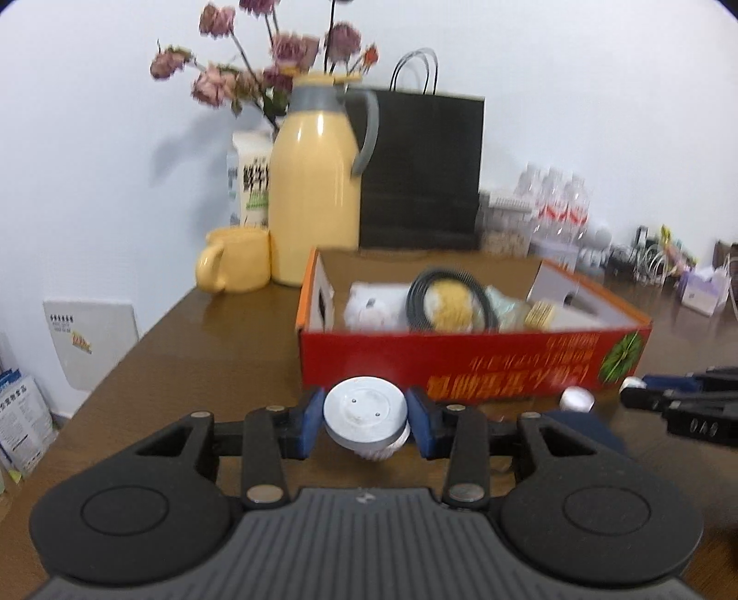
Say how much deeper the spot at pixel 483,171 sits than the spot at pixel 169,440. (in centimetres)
Just about 59.9 cm.
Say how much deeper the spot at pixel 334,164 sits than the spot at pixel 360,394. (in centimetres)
Just about 29.5 cm.
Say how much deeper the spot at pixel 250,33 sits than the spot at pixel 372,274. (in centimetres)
Just about 9.7 cm.
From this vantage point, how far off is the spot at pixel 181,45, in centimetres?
The depth is 52.4 cm.
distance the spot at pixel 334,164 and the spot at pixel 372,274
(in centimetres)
It's about 16.0 cm.
